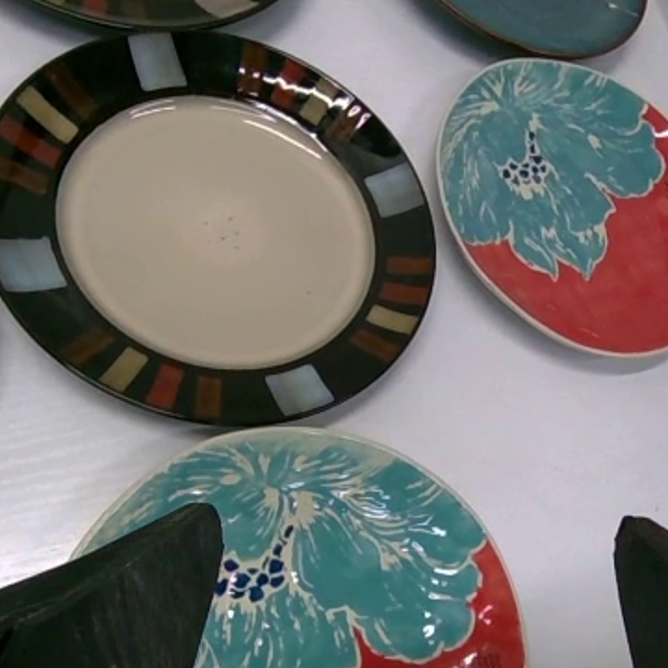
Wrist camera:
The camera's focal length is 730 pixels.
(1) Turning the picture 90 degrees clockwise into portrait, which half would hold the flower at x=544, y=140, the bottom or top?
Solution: bottom
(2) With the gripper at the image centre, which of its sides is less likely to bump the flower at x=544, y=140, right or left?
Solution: left
